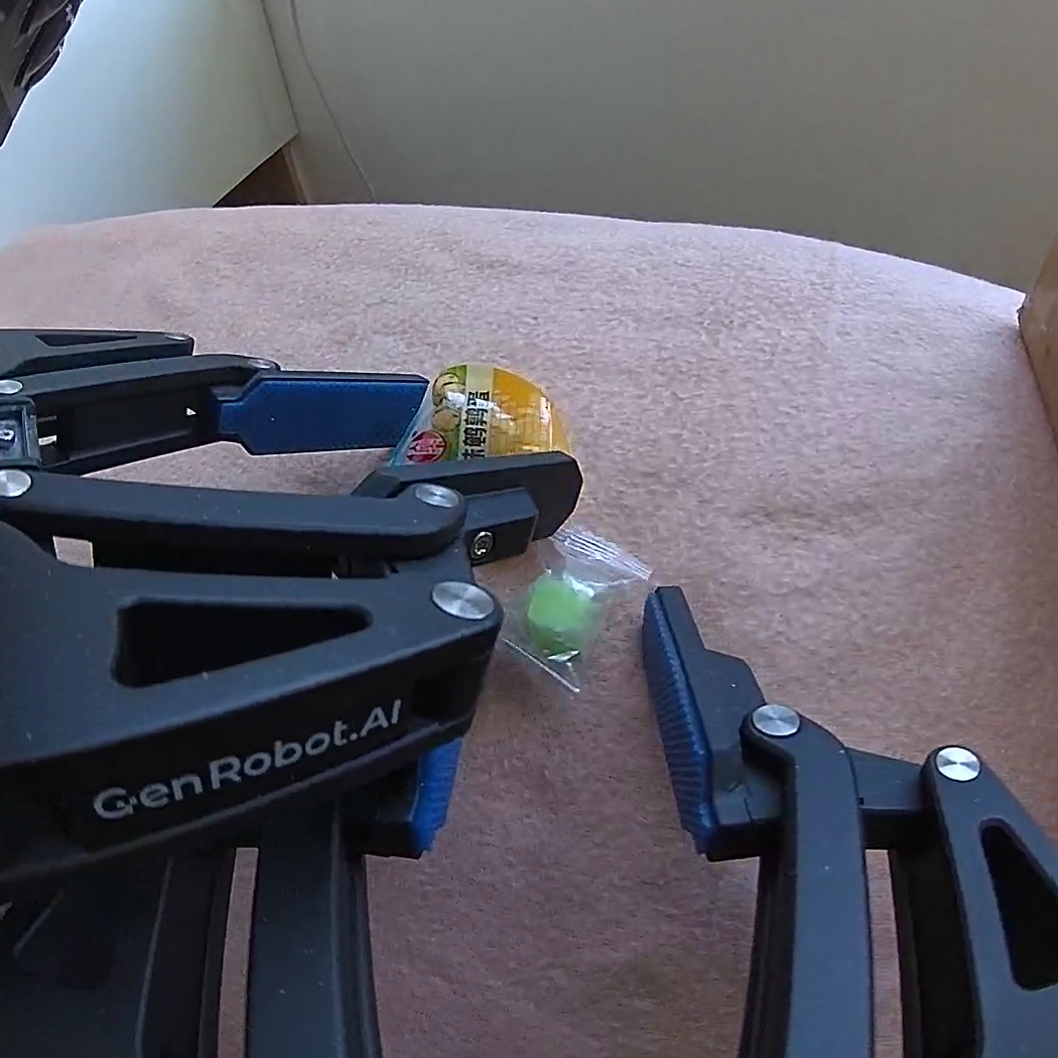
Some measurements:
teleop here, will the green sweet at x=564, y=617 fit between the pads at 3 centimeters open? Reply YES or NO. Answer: YES
